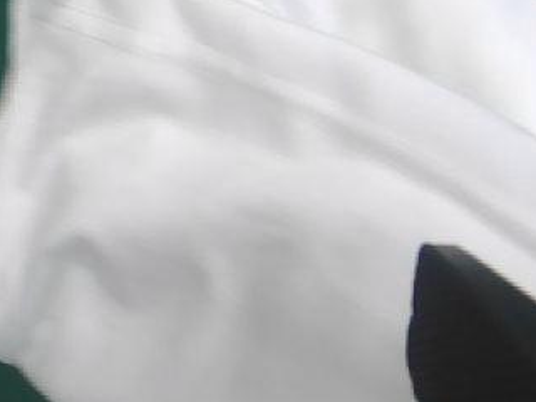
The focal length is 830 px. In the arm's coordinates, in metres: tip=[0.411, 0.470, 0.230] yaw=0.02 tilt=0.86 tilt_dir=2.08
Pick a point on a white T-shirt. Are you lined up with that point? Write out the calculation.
White T-shirt: at (290, 226)
Going straight down, the gripper lands at: (381, 358)
Gap right in the picture ≈ -0.023 m
Gap up in the picture ≈ 0.037 m
Picture right, in the arm's axes = (cos(yaw), sin(yaw)) = (cos(0.02), sin(0.02)) = (1.000, 0.020)
Picture up, in the arm's axes = (-sin(yaw), cos(yaw)) = (-0.020, 1.000)
Move = gap right * picture right + gap up * picture up = -0.023 * (1.000, 0.020) + 0.037 * (-0.020, 1.000) = (-0.024, 0.037) m
New position = tip + move = (0.411, 0.470) + (-0.024, 0.037) = (0.387, 0.507) m
Distance to move = sqrt((-0.024)^2 + 0.037^2) = 0.044 m
Lined up (within 0.02 m)? 0.044 >= 0.02, so no
